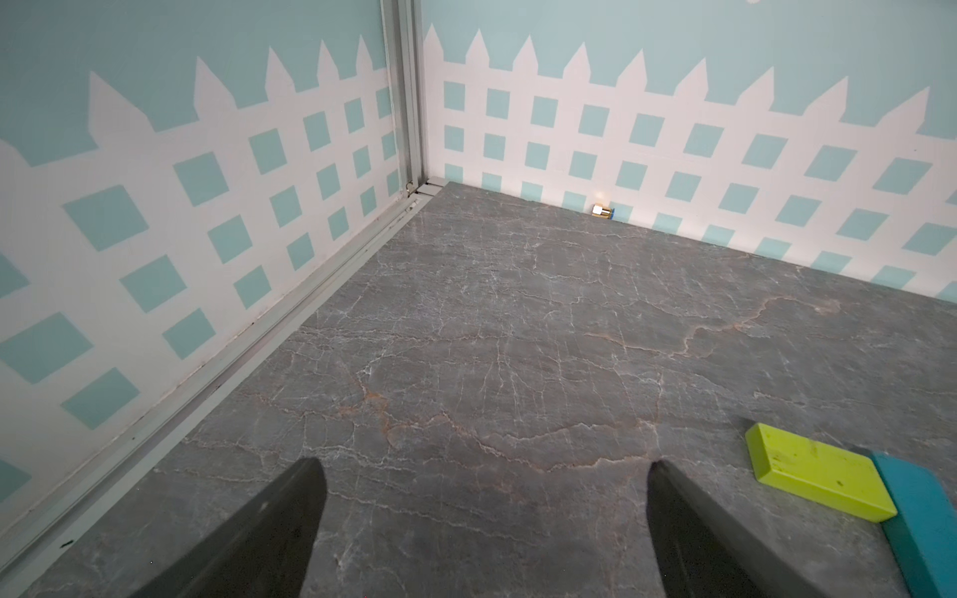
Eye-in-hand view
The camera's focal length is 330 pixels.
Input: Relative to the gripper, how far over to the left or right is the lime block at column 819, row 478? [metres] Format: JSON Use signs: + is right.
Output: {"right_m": 0.188}
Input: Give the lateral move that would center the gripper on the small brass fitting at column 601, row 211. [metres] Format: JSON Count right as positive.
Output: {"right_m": 0.156}
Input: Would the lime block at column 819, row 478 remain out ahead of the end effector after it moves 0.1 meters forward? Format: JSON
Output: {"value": false}
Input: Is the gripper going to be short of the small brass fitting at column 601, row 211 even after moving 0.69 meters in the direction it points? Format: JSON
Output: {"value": false}
